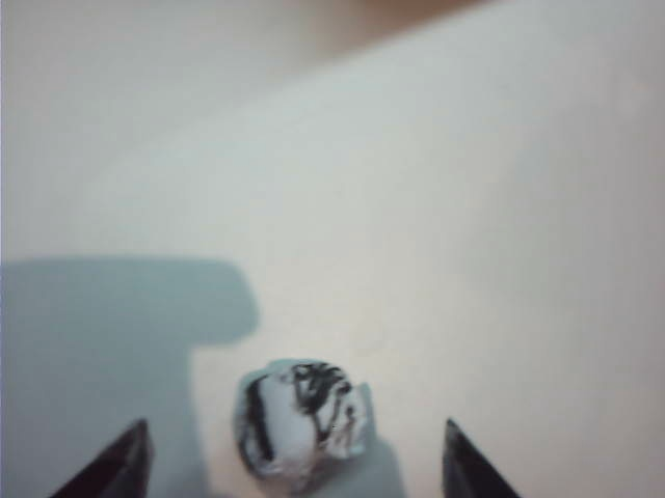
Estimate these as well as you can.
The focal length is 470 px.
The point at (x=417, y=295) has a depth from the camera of 16.4 cm.
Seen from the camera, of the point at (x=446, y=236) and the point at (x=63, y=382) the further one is the point at (x=446, y=236).
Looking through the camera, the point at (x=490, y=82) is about 18.6 cm away.
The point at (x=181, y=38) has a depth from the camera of 16.8 cm.
